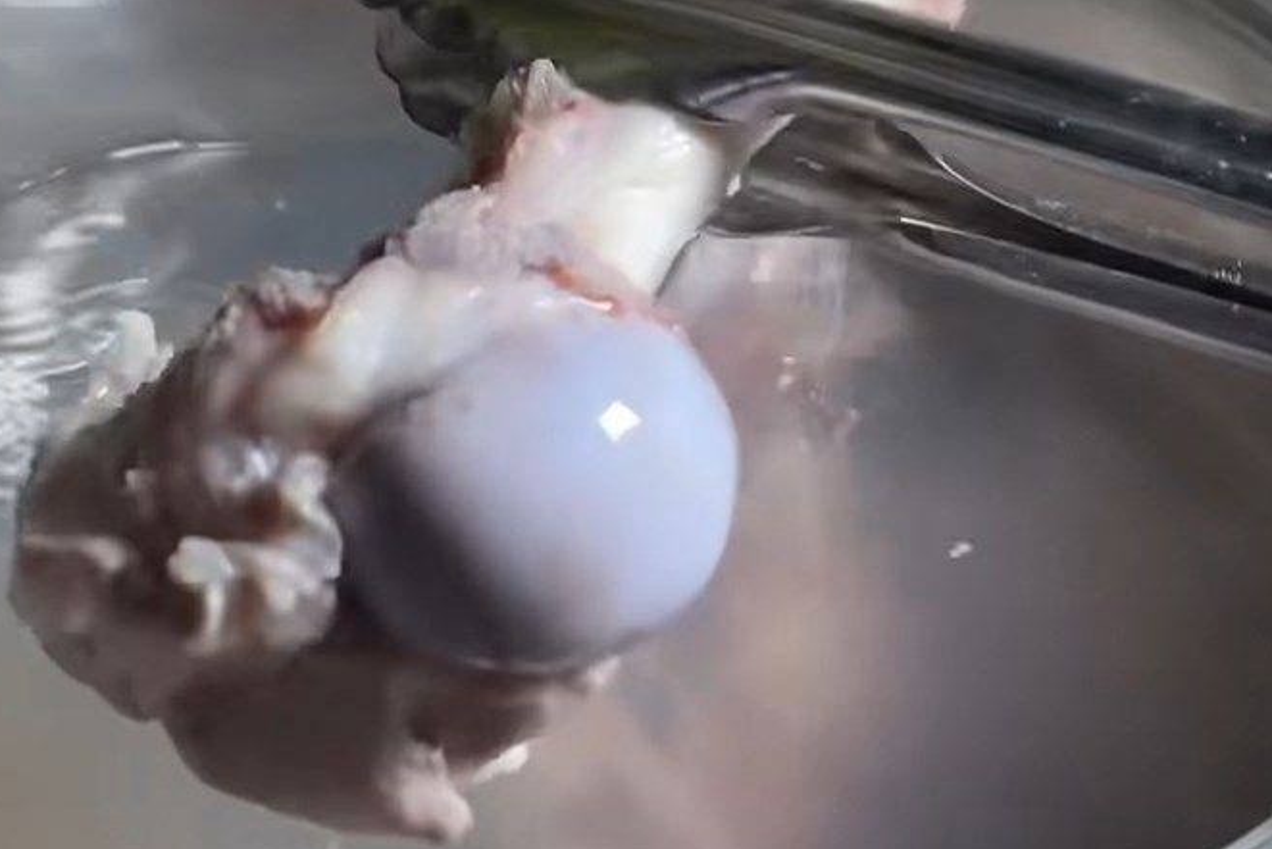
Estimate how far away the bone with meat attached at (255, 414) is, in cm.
36.0
